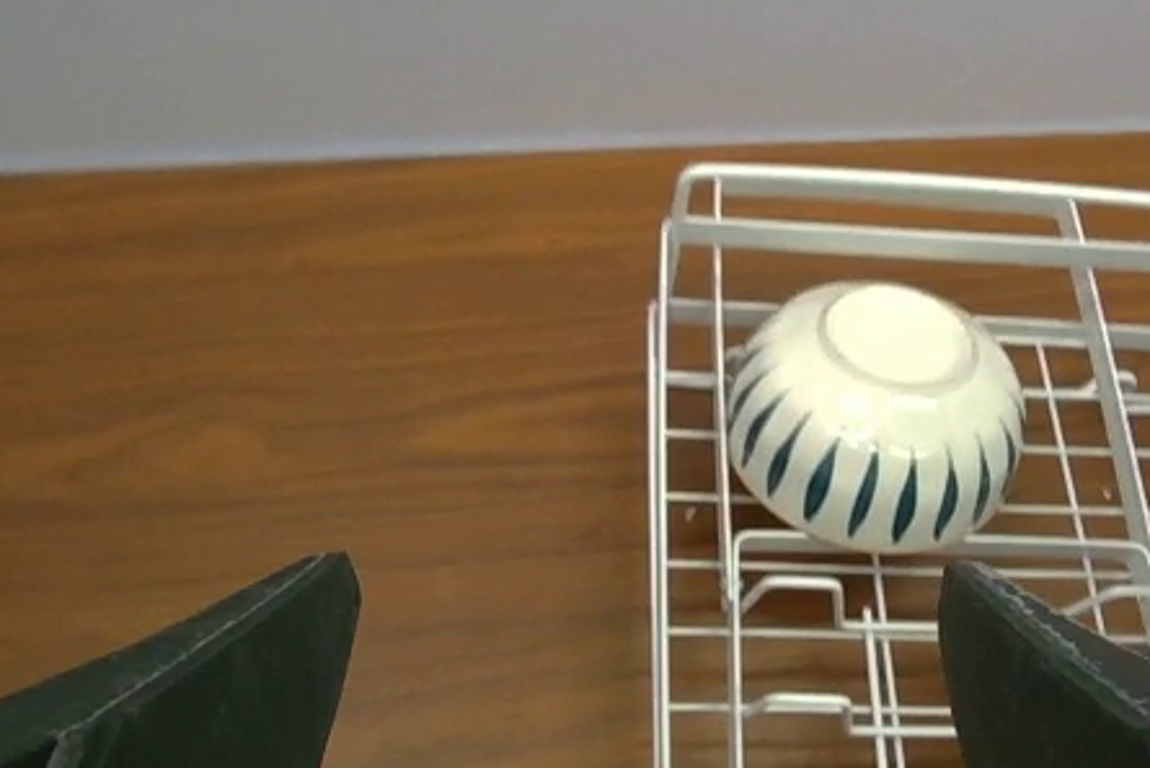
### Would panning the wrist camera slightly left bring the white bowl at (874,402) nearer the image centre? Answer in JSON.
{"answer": "no"}

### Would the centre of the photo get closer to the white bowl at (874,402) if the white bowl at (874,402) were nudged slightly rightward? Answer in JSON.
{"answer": "no"}

